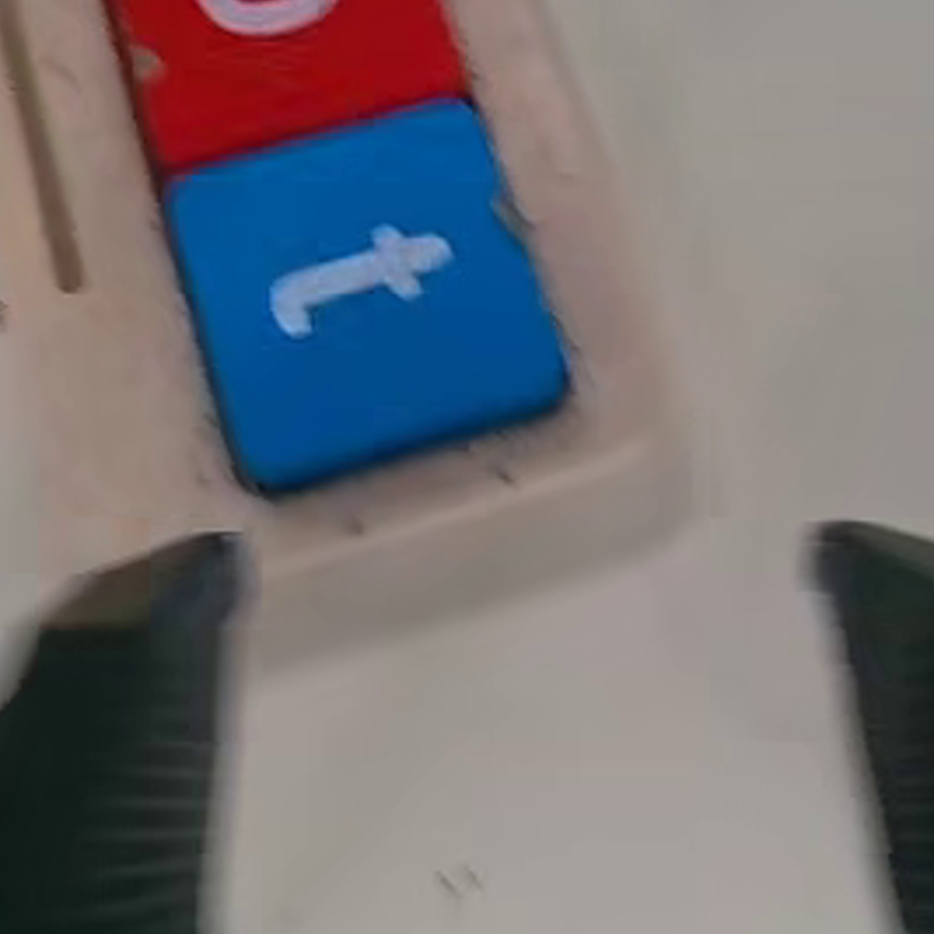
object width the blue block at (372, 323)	3.0 cm
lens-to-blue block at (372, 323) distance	12.2 cm
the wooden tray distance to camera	13.8 cm
